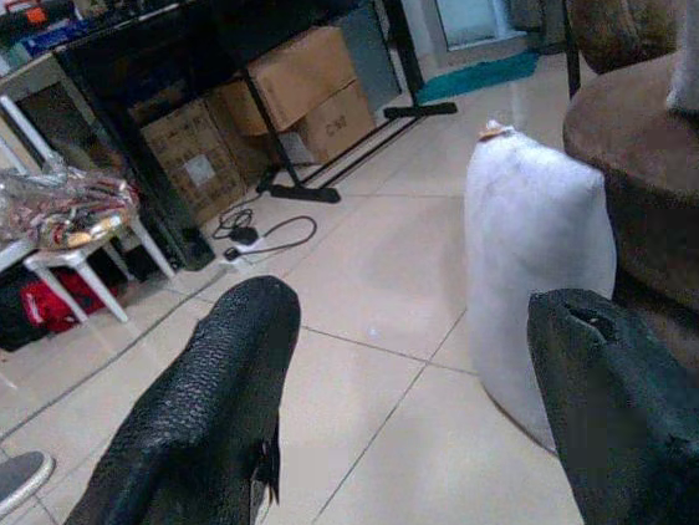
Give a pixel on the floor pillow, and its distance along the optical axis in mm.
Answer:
[536,256], 553 mm

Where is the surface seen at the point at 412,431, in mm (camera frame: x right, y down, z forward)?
(100, 266, 796)

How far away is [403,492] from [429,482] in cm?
4.0

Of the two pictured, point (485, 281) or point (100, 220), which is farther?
point (100, 220)

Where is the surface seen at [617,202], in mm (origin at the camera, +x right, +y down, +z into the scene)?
(297, -67, 546)

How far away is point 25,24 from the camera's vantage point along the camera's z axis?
159.0cm

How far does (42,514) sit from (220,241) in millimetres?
920

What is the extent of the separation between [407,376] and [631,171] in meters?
0.515

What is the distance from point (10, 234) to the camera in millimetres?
1541

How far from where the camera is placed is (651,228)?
51.9 cm

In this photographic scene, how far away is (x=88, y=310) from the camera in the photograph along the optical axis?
1.589 m

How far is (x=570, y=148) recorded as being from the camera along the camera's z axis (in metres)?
0.637

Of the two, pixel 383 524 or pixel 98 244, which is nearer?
pixel 383 524

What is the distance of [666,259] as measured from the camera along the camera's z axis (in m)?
0.525

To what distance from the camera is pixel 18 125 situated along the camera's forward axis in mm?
1546

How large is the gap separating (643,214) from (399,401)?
492 mm

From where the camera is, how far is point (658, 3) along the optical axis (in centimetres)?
63.4

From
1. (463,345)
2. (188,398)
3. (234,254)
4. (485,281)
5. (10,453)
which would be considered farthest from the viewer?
(234,254)
